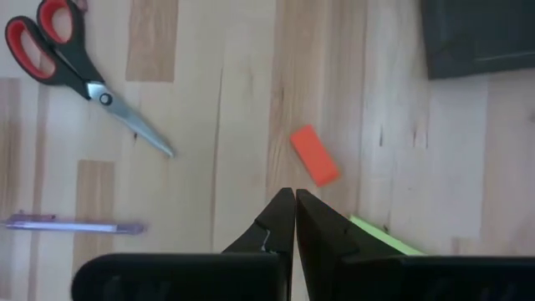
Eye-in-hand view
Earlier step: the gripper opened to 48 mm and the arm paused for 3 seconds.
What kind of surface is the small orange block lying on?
A wooden surface
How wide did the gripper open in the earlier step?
48 mm
Edge to edge, how wide is the orange eraser at (315,156)? [meters] Leave out the unit.
0.021
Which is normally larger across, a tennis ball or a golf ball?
A tennis ball is larger across than a golf ball.
Determine the length of the orange eraser at (315,156). [meters] Leave out the unit.
0.050
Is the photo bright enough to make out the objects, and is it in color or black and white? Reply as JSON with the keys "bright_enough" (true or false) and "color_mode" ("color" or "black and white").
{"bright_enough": true, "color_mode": "color"}
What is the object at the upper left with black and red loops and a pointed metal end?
It is a pair of scissors.
